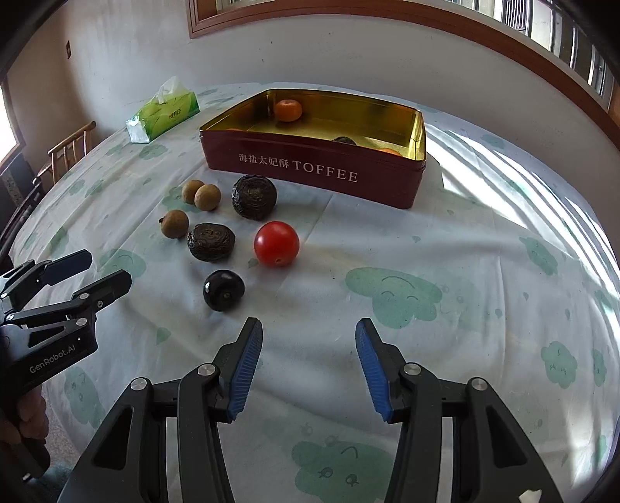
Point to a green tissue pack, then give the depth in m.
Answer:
(163, 112), 0.315 m

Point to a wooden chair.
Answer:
(68,153)

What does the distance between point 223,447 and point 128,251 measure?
188 millimetres

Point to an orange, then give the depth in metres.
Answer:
[288,110], 0.298 metres

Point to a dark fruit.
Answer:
[344,139]

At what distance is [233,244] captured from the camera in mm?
170

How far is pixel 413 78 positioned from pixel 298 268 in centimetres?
62.4

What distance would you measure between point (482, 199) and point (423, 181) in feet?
0.263

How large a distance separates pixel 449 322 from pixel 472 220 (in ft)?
0.403

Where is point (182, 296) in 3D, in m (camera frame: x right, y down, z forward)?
(-0.091, 0.024, 0.153)

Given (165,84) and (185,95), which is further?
(185,95)

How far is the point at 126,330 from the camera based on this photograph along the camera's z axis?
0.443 ft

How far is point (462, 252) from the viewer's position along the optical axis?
0.174 meters

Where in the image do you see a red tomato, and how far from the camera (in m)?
(276, 244), 0.151 m

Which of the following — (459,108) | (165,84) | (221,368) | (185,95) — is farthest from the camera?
(459,108)

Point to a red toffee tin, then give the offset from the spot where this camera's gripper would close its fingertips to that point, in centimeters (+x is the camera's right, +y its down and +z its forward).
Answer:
[310, 170], offset (0.0, -12.1, 7.8)

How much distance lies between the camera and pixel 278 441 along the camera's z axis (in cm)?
10.2

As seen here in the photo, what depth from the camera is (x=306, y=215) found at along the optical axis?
7.76 inches

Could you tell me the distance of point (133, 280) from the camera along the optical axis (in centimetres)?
16.1

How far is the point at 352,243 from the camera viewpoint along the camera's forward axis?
7.06 inches

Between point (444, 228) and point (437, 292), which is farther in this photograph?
point (444, 228)

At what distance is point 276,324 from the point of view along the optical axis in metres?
0.143

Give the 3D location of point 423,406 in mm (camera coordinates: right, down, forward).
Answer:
(34, 42, 56)
